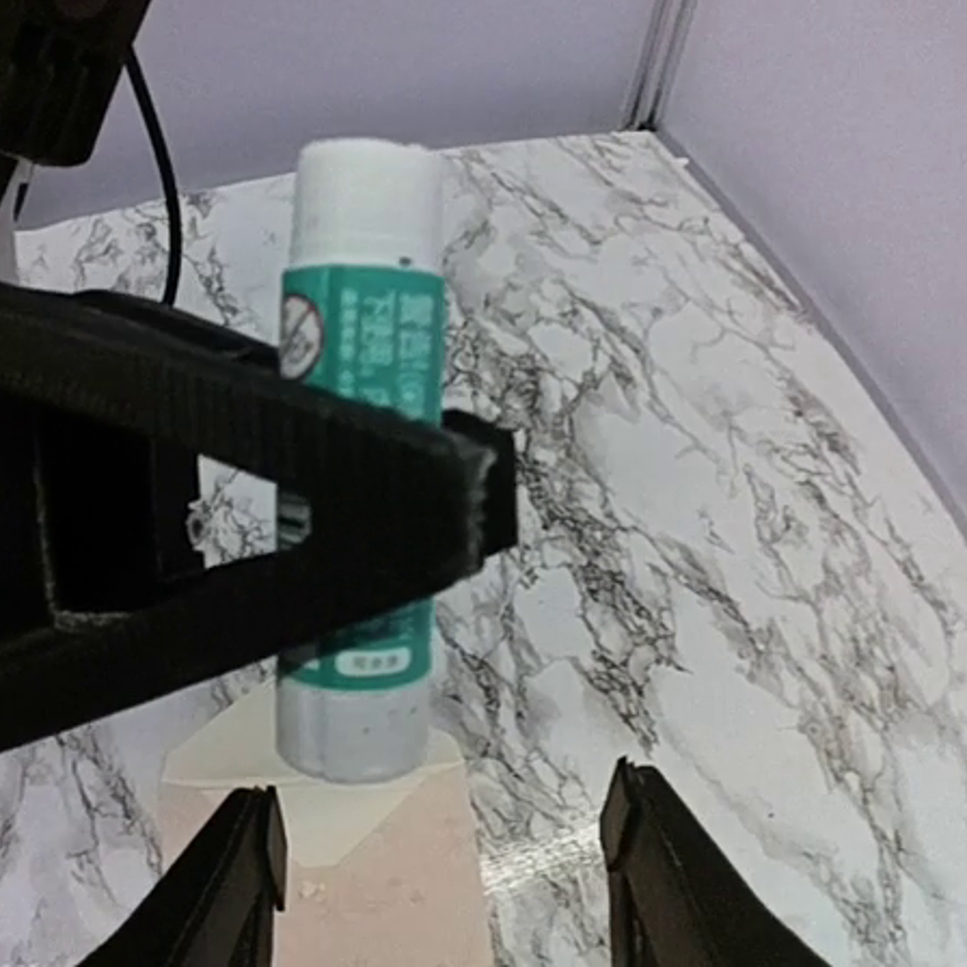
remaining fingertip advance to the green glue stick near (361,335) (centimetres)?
1.3 centimetres.
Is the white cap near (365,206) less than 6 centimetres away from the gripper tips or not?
No.
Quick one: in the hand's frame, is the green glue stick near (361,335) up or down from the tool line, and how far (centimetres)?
6.4 centimetres up.
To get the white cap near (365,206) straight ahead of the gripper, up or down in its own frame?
Up.
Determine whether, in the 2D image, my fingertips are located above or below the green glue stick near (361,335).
Below.
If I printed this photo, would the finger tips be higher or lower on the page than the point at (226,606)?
Lower.
